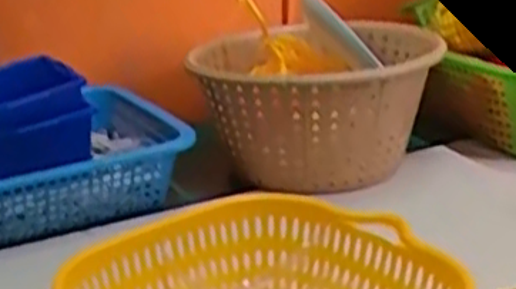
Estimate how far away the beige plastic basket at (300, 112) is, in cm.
81.2
